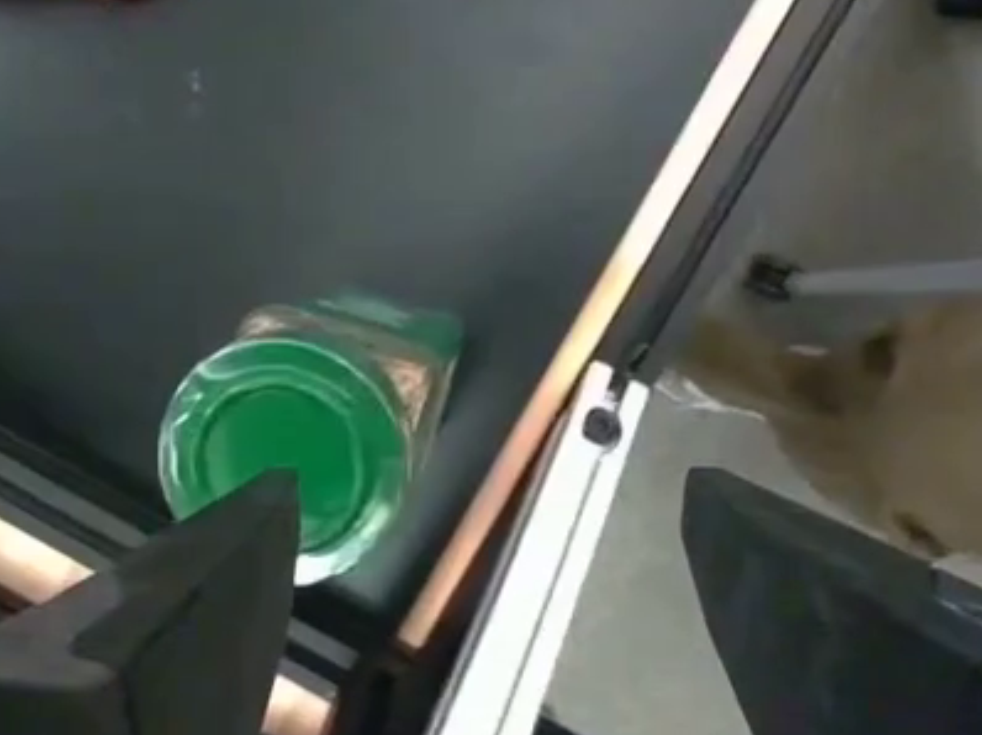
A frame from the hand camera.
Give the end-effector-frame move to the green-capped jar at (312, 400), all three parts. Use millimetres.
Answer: Left 29 millimeters, up 3 millimeters and forward 28 millimeters.
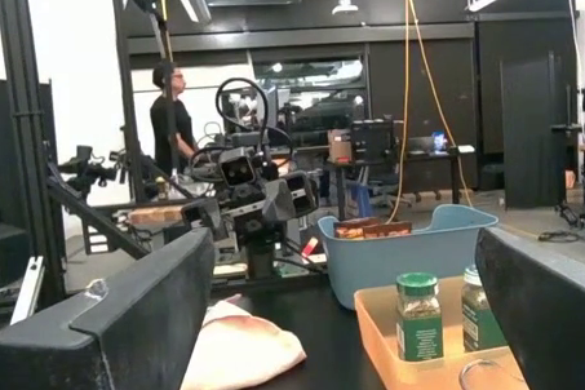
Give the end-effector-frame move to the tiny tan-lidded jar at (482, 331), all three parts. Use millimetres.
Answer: Right 173 millimeters, down 260 millimeters and forward 274 millimeters.
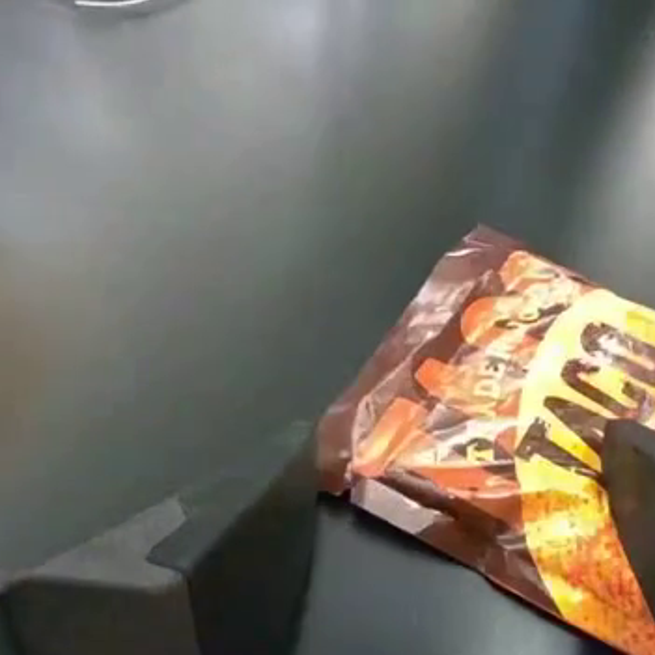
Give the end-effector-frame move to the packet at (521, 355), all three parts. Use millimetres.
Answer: Right 12 millimeters, up 12 millimeters and forward 14 millimeters.
